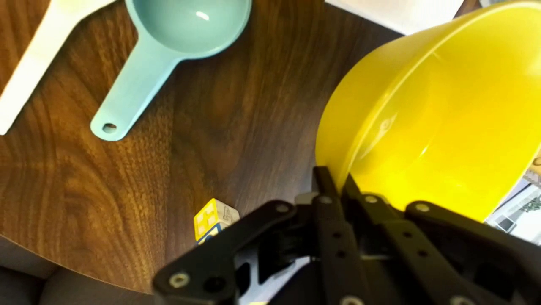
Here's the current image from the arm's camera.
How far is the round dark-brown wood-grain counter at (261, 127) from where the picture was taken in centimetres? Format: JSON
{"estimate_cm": 25.6}
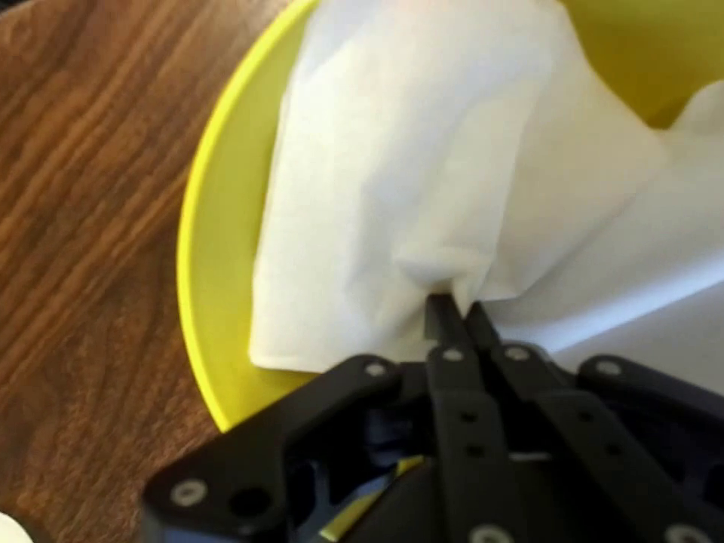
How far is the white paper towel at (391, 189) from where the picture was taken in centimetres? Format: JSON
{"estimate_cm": 15.5}
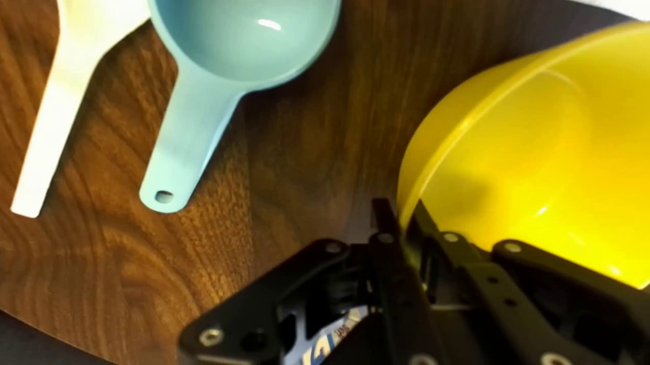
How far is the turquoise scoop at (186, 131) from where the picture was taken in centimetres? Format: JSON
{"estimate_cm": 15.3}
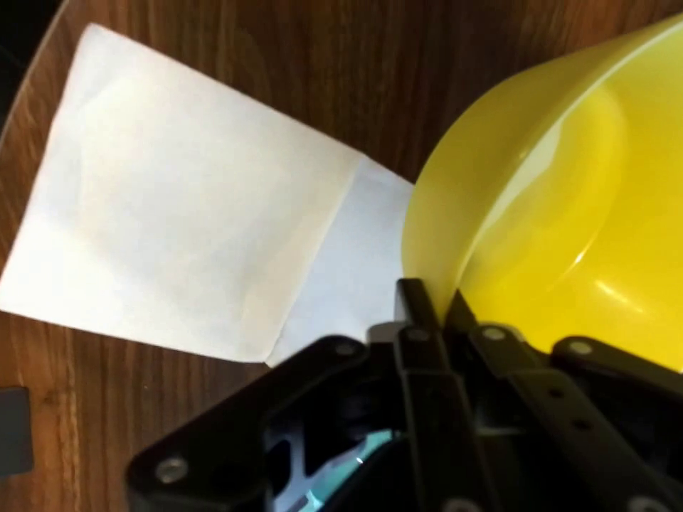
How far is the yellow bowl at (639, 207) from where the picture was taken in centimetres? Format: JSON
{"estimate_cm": 24.7}
